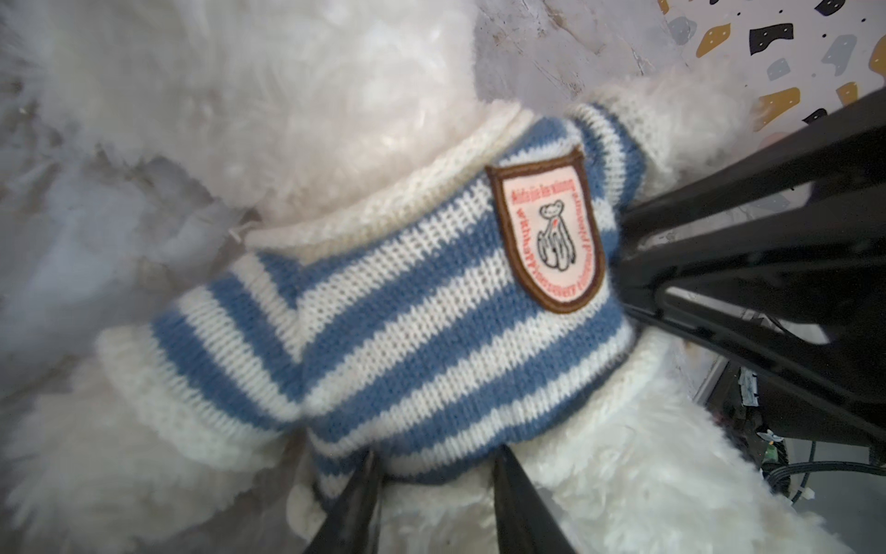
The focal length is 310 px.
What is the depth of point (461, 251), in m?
0.076
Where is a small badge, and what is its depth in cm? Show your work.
Location: (542, 193)
Edge pixels: (534, 163), (567, 312)
Size in pixels = √((567 − 534)² + (312 − 163)²) = 153 px
Physical size ≈ 3.7 cm
Distance = focal length × physical size / size in pixels = 310 × 3.7 / 153 = 7.5 cm
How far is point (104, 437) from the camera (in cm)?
8.2
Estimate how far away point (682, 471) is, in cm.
9.0
